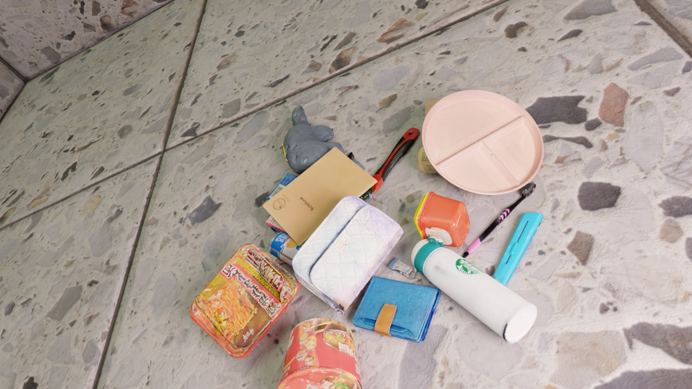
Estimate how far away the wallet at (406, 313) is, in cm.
85.4
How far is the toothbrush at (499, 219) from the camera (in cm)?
88.1
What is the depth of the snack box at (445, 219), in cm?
88.8
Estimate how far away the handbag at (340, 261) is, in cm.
91.6
